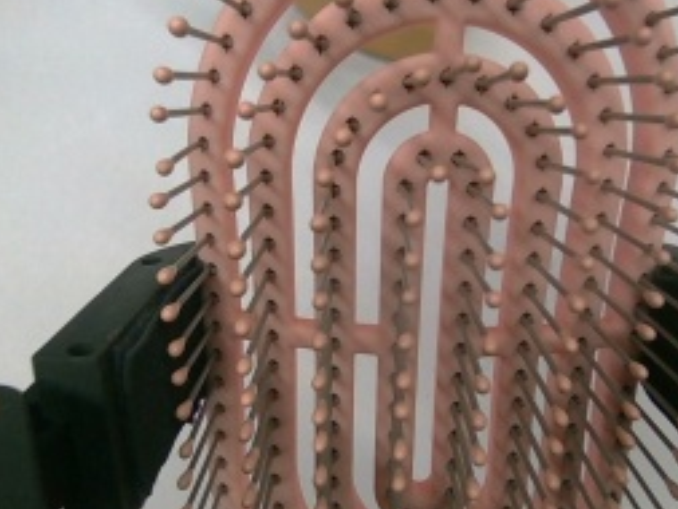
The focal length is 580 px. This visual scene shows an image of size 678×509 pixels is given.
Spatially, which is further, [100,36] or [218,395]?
[100,36]

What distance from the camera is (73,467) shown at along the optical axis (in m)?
0.067

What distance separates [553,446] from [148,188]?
0.194 m

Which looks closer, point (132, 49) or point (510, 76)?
point (510, 76)

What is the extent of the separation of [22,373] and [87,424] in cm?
16.9

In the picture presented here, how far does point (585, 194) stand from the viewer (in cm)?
7.7

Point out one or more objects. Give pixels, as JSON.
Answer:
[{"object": "pink hairbrush", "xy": [438, 274]}]

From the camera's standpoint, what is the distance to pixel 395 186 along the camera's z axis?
0.256 ft

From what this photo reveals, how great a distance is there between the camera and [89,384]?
6.5cm

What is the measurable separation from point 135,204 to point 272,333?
0.167 meters

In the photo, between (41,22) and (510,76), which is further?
(41,22)

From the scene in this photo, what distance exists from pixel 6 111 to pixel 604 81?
250 mm

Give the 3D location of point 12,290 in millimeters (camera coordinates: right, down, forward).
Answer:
(-121, 13, 223)

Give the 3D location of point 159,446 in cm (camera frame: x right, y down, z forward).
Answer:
(-2.3, 2.4, 7.5)

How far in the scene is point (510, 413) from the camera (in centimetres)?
8.2

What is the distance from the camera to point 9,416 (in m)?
0.062

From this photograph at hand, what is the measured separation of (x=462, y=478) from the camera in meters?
0.081

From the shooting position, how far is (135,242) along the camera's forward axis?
0.227m
